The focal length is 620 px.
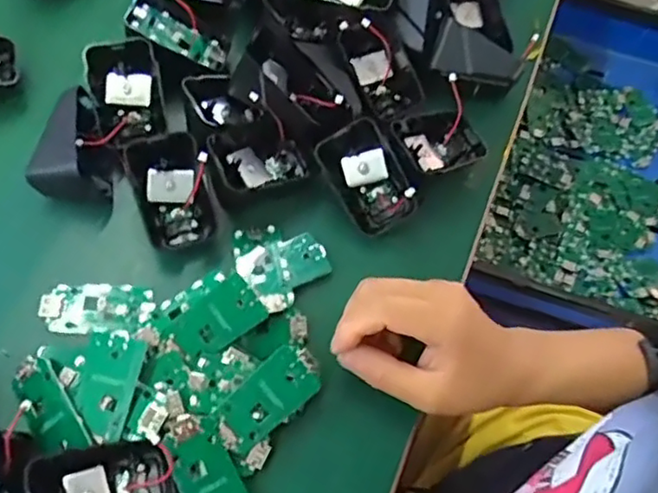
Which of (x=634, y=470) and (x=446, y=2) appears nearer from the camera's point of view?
(x=634, y=470)

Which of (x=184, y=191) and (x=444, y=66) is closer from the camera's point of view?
(x=184, y=191)

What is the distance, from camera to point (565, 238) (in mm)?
774

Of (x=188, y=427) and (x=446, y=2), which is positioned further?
(x=446, y=2)

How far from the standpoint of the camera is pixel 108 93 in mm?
418

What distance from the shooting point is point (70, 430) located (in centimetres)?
33.0

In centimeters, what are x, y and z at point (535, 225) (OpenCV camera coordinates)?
(25.9, -2.7, 78.0)

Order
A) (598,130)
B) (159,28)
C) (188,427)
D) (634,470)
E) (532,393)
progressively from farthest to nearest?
(598,130)
(159,28)
(532,393)
(188,427)
(634,470)

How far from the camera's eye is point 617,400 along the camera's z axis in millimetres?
370

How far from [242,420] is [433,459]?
0.207 meters

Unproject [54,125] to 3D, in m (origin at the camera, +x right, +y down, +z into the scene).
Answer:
(-0.165, -0.072, 0.370)

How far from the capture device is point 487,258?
2.418 ft

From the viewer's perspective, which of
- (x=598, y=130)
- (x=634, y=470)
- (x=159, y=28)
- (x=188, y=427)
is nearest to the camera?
(x=634, y=470)

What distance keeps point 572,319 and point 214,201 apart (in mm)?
473

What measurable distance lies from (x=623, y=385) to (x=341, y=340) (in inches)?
6.85

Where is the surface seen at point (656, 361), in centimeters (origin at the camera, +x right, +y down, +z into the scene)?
(19.7, 6.9, 37.4)

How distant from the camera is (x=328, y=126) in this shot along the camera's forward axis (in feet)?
1.338

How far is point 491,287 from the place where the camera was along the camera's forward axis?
705 millimetres

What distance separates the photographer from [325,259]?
1.302 ft

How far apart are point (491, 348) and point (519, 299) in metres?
0.374

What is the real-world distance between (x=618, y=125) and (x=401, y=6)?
21.58 inches

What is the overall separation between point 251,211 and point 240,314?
0.262 feet

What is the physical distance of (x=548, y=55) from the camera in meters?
0.883
